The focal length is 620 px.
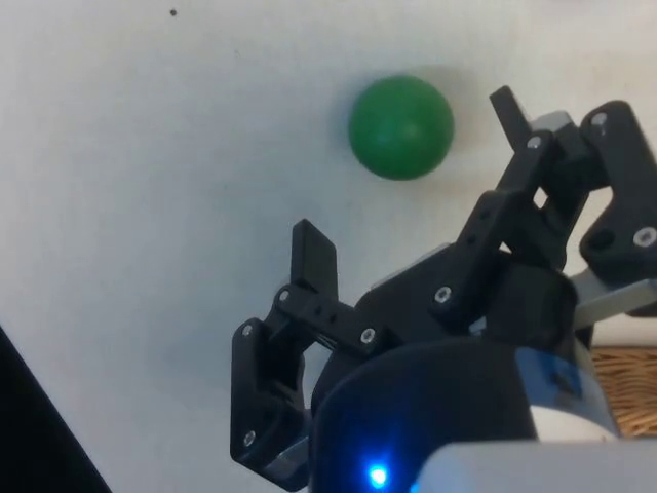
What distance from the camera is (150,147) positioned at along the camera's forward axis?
307 mm

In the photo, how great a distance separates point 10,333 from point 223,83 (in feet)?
0.778

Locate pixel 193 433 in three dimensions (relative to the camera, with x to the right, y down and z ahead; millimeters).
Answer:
(-101, 130, 461)

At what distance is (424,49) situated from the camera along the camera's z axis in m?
0.264

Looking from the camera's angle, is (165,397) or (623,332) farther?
(165,397)

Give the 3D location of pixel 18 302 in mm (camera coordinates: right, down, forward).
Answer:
(-191, 28, 387)

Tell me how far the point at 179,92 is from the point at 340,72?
2.95 inches

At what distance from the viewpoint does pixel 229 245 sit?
1.126 feet

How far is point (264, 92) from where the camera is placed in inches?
11.15

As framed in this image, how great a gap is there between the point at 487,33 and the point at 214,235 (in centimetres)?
17.1

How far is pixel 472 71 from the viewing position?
0.268 m

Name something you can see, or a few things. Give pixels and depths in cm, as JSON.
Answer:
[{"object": "ball", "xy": [399, 126], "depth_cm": 24.3}]

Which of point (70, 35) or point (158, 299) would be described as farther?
point (158, 299)

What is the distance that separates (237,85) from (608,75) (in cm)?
15.9

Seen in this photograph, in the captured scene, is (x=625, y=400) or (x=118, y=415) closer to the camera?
(x=625, y=400)

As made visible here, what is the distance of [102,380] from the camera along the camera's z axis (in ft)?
1.409

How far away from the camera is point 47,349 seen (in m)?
0.413

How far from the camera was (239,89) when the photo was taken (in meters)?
0.283
